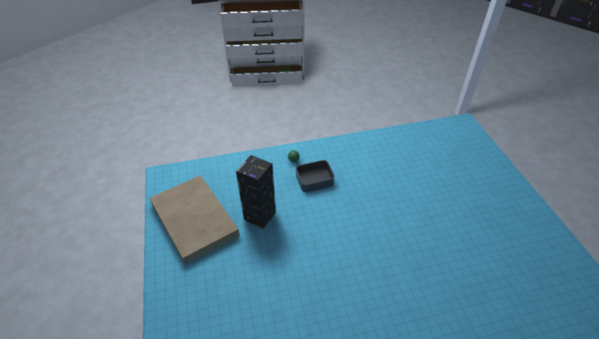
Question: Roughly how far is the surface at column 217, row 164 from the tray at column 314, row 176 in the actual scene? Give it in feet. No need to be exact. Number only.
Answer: 1

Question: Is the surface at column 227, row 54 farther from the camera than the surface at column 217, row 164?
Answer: Yes

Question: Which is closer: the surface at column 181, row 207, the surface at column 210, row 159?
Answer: surface at column 181, row 207

